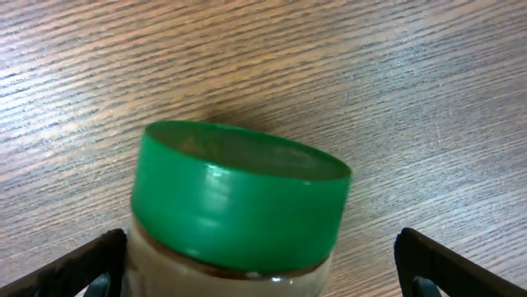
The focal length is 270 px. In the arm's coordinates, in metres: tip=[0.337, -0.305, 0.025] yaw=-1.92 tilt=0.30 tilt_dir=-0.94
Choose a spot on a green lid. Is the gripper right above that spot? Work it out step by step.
Green lid: pixel (240, 192)
Where the gripper would land: (261, 243)
Error right in the image ≈ -0.009 m
Error up in the image ≈ 0.027 m
Image right, in the arm's axes = (cos(yaw), sin(yaw)) = (cos(-1.92), sin(-1.92)) = (-0.342, -0.940)
Image up, in the arm's axes = (-sin(yaw), cos(yaw)) = (0.940, -0.342)
Move = error right × image right + error up × image up = -0.009 × (-0.342, -0.940) + 0.027 × (0.940, -0.342) = (0.028, -0.001) m
Goal = tip + move = (0.337, -0.305) + (0.028, -0.001) = (0.365, -0.306) m
Distance to move = √(0.028² + (-0.001)²) = 0.028 m
Lined up (within 0.02 m)? 0.028 ≥ 0.02, so no
